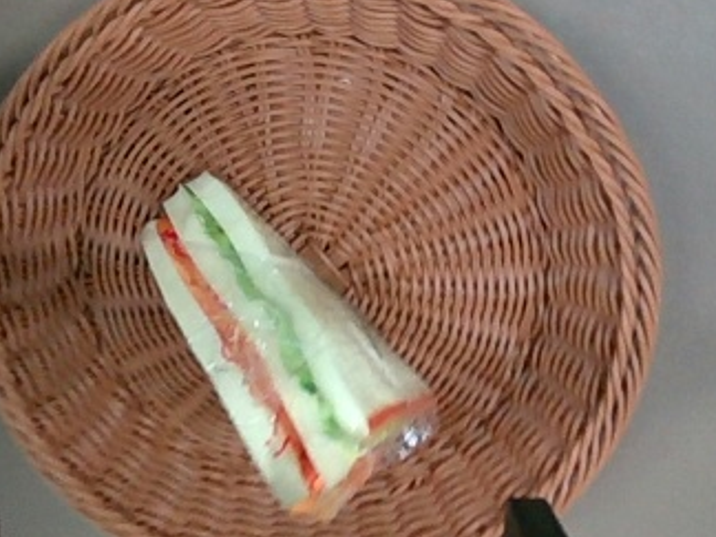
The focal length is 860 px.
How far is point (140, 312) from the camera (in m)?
0.412
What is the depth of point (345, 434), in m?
0.301
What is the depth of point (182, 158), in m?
0.387
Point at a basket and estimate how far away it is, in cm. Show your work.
Position in the image: (535, 135)
Edge pixels: (33, 461), (585, 78)
Size in the image = √((585 − 33)² + (461 − 78)²) = 672 px
True size ≈ 29.1 cm
Depth = focal length × true size / size in the image = 860 × 29.1 / 672 = 37.2 cm
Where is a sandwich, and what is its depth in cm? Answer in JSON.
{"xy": [283, 356], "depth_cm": 32.0}
